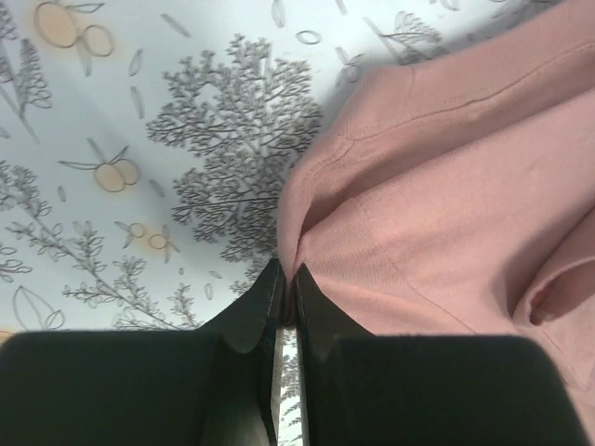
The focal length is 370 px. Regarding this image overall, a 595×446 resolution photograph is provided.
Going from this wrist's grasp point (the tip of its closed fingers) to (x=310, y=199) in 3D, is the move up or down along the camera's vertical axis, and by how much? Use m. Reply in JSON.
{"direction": "up", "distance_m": 0.029}

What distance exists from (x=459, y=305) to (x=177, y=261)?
0.152 metres

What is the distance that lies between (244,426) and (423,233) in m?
0.131

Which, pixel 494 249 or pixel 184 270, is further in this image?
pixel 494 249

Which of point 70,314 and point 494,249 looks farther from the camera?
point 494,249

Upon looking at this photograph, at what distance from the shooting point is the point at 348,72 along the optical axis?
12.7 centimetres

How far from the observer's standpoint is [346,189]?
0.152 meters

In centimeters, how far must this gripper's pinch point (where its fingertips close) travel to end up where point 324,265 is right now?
2.2

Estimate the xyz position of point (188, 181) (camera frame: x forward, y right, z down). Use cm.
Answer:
(13.5, -3.8, -1.7)

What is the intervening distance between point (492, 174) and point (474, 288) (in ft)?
0.218

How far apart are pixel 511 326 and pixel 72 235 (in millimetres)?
237

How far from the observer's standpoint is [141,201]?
0.135 m

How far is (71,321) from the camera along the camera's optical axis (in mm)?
154

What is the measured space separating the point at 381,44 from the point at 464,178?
72mm

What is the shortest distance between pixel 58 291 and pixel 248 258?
78 mm

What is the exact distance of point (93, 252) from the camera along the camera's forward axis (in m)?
0.141

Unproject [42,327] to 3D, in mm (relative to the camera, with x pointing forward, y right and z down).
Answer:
(153, -105, 43)

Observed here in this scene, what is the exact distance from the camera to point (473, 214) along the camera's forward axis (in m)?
0.171

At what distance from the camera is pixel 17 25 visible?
102mm

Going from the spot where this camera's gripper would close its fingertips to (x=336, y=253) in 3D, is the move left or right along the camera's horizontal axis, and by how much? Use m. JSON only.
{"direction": "right", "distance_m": 0.022}

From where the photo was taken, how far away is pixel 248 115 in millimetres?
128

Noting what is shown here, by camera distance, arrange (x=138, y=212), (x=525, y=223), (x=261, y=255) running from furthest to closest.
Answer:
1. (x=525, y=223)
2. (x=261, y=255)
3. (x=138, y=212)

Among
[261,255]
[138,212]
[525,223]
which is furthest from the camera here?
[525,223]

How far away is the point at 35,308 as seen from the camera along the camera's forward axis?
14.8cm

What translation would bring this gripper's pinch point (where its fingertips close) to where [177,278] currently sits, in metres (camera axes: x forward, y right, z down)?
(0.005, -0.047, 0.004)

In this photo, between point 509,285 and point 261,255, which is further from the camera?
point 509,285

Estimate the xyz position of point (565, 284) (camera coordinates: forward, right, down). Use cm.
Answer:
(20.0, 15.3, 3.3)
